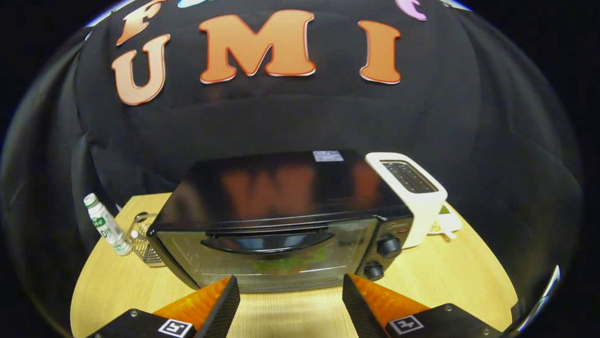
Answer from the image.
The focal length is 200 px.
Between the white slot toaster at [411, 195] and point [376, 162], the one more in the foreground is the white slot toaster at [411, 195].
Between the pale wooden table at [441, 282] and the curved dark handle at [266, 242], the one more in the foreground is the curved dark handle.
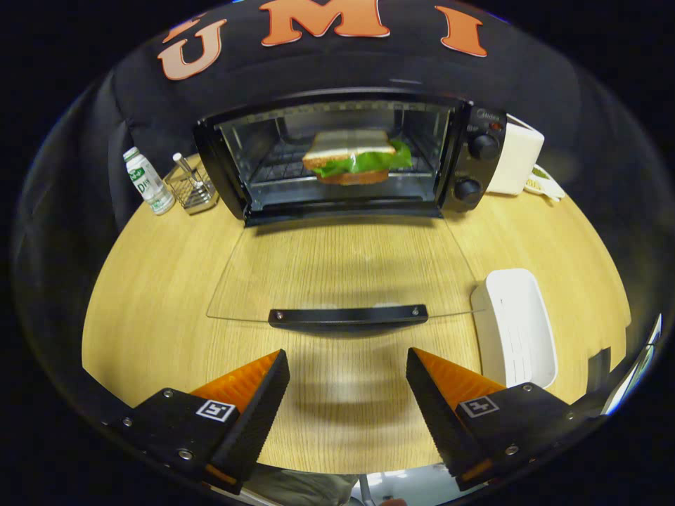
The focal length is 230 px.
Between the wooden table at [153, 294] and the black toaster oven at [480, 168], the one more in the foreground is the black toaster oven.
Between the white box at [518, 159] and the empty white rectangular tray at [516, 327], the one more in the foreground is the empty white rectangular tray.
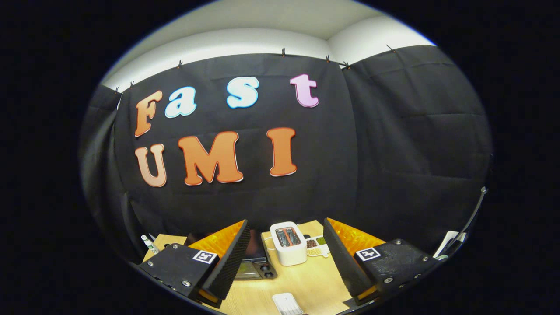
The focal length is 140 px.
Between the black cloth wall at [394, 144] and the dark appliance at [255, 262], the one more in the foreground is the dark appliance.
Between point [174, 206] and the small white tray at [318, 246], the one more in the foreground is the small white tray at [318, 246].
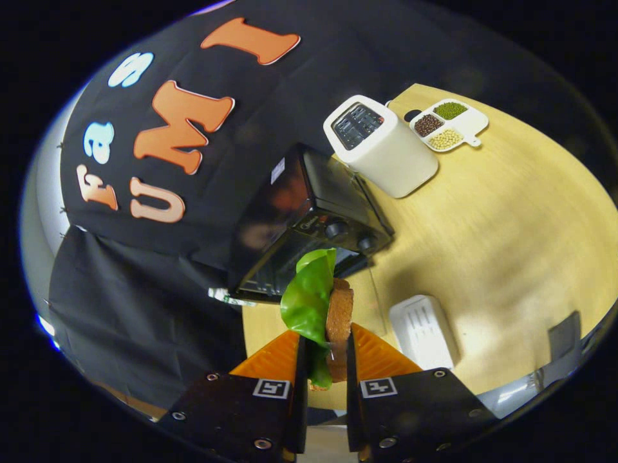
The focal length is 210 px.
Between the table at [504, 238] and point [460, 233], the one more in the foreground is the table at [504, 238].
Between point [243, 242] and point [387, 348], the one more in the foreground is point [387, 348].
